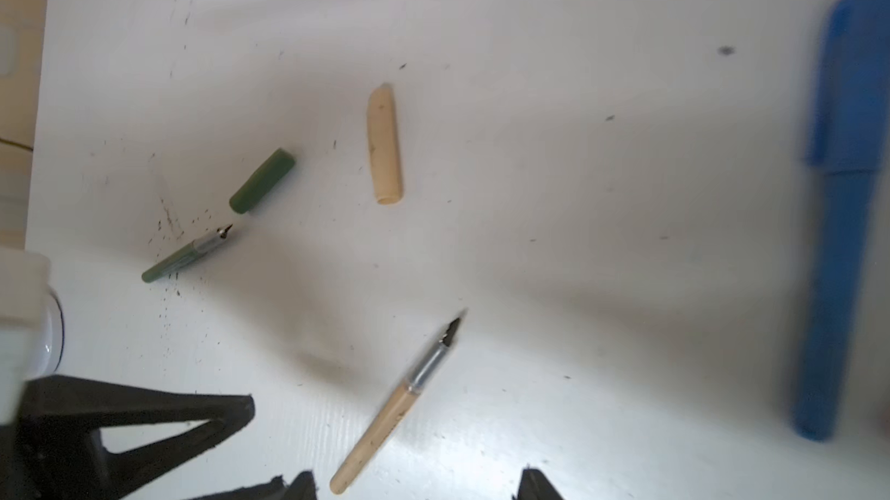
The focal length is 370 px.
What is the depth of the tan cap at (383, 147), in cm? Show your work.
True size: about 6.1 cm
Edges: (378, 87), (389, 204)
Apparent size = sqrt((389 - 378)^2 + (204 - 87)^2) = 118 px
Distance = focal length * true size / apparent size = 370 * 6.1 / 118 = 19.1 cm
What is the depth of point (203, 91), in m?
0.291
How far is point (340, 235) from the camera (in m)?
0.222
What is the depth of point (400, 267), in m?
0.201
